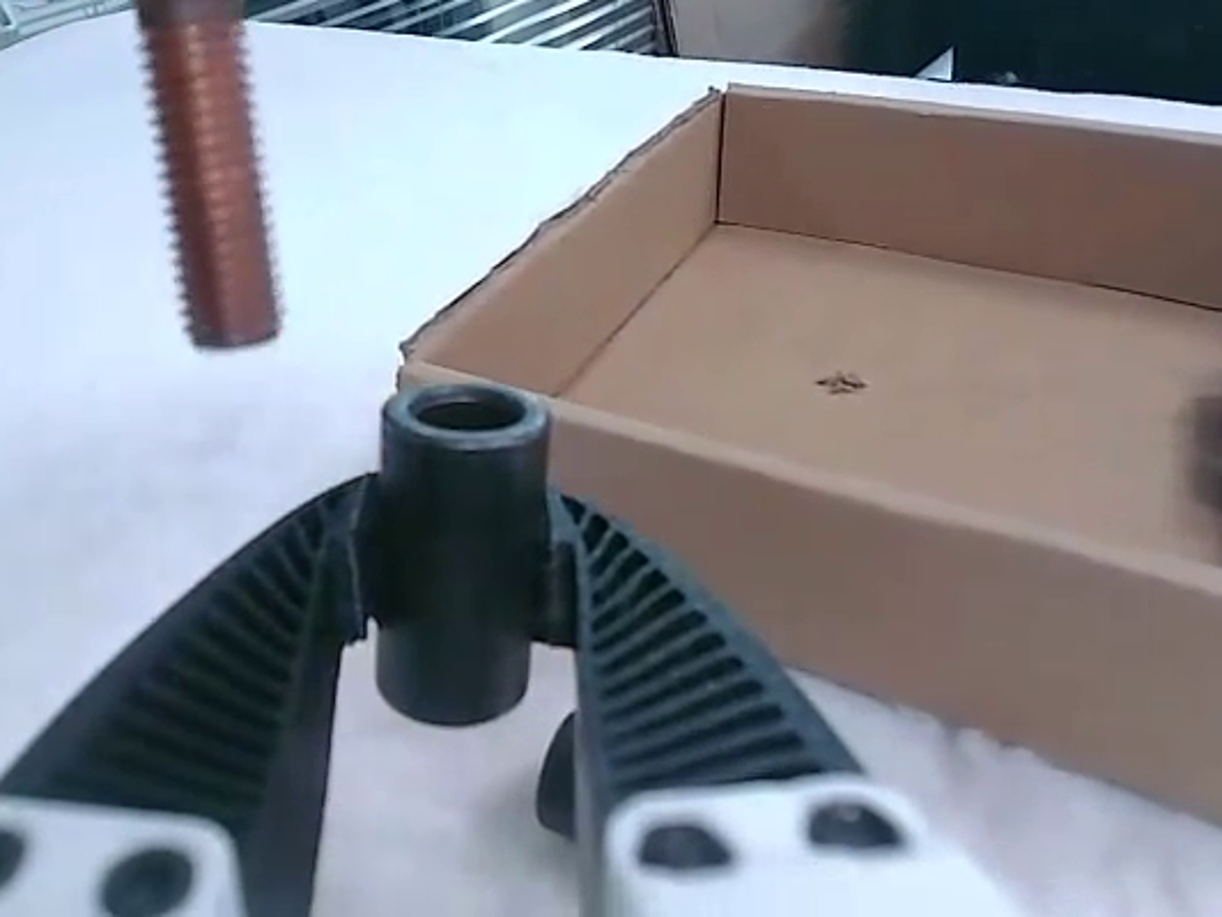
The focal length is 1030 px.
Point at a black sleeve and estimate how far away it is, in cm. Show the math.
Pixel: (465, 506)
Edge pixels: (449, 385), (479, 722)
Size in the image = sqrt((479 - 449)^2 + (722 - 385)^2) = 338 px
Physical size: about 4.0 cm
Depth = focal length * physical size / size in the image = 1030 * 4.0 / 338 = 12.2 cm
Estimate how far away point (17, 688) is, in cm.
19.2
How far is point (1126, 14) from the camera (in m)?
0.728
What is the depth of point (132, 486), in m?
0.240
